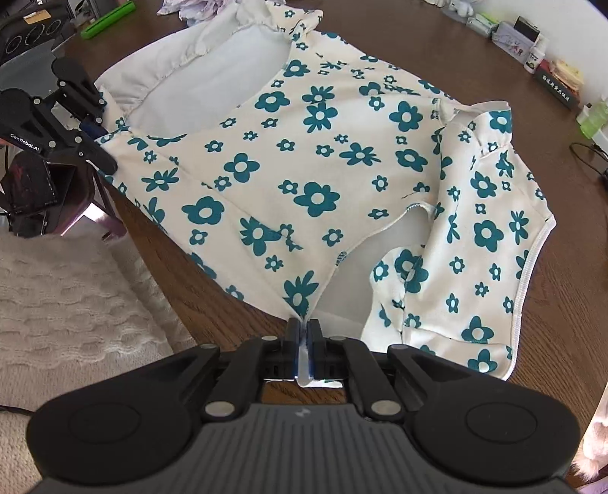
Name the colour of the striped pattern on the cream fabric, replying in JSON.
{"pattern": "flowers, not stripes", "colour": "teal"}
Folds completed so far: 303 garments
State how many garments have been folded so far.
303 garments
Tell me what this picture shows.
A black gripper holds the edge of a cream garment with a teal floral print, spread on a brown wooden table, while another black robotic gripper is at the left.
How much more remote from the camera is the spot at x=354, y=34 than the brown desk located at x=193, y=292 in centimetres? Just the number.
12.7
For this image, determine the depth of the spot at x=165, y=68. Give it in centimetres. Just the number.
27.1
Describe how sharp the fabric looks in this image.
Fairly sharp, print clearly visible
